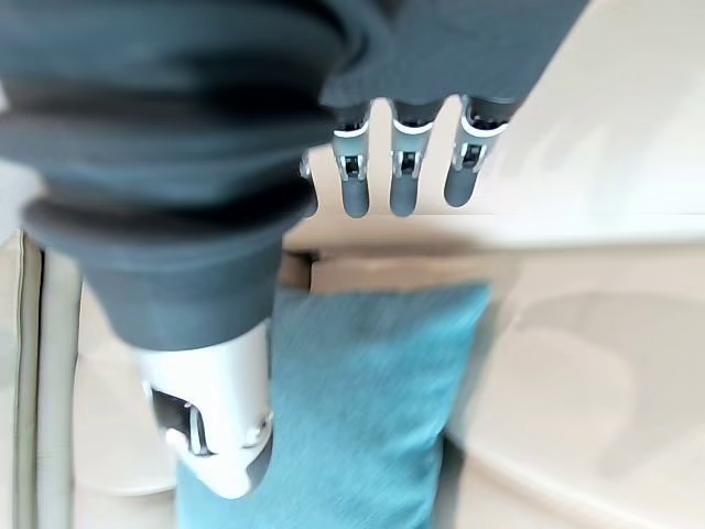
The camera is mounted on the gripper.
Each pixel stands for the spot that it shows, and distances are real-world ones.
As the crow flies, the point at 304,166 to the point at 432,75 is 3.5 centimetres.
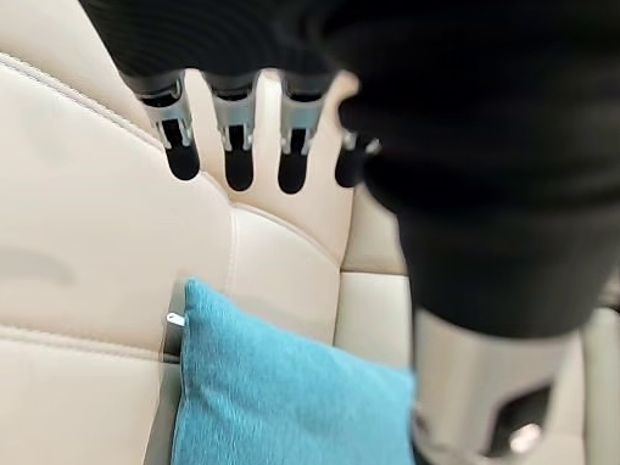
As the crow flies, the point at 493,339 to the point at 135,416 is 32.4 centimetres.
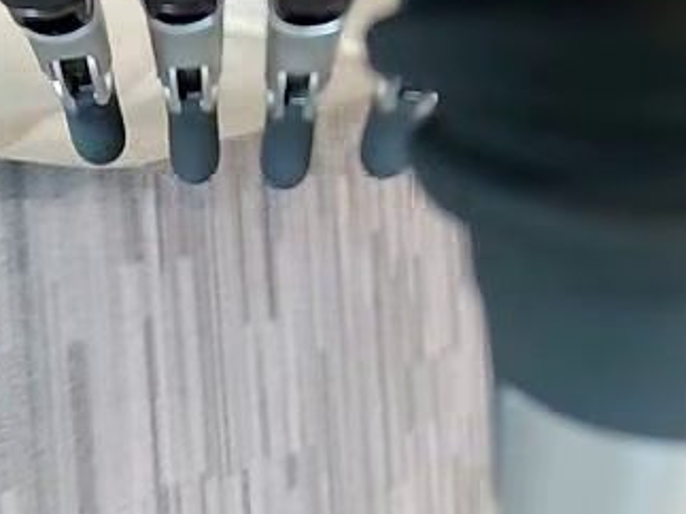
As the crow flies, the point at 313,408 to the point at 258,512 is 20.1 centimetres.
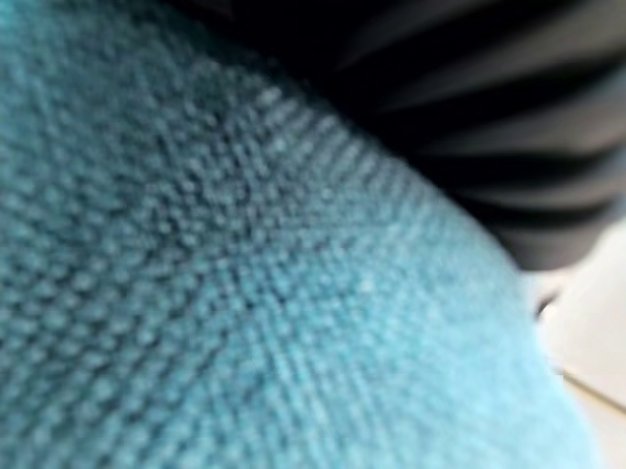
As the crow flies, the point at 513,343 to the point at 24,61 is 11.3 centimetres.
